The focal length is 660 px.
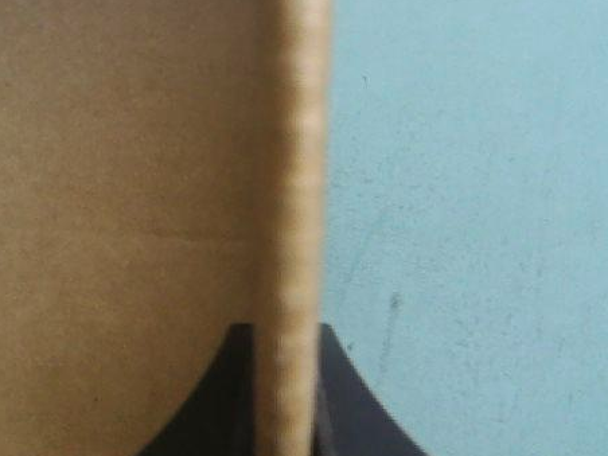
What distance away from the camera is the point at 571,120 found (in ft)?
1.441

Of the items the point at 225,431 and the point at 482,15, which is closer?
the point at 225,431

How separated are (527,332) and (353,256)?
0.112m

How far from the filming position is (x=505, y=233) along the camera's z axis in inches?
16.48

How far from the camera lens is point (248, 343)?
109mm

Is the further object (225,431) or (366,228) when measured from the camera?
(366,228)

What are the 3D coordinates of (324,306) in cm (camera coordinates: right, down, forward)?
(1.2, 4.6, 39.8)

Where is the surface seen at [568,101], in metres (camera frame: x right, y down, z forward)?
(0.172, -0.083, 0.442)

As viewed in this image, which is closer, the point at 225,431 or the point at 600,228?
the point at 225,431

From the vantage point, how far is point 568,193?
428 millimetres

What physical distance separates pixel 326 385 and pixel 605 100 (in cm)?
41.1

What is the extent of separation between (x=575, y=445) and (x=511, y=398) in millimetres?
42

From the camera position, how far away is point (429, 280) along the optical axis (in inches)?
16.05

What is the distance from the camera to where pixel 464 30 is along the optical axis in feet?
1.466

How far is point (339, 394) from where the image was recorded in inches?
3.74

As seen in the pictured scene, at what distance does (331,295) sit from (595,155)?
19.3 cm

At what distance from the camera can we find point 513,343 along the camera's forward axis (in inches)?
15.91

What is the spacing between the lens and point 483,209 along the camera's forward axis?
1.381 feet

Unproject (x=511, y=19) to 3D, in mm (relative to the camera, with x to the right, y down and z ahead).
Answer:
(140, -141, 452)

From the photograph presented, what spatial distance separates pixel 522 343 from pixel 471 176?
0.344 ft

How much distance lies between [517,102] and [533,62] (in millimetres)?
32
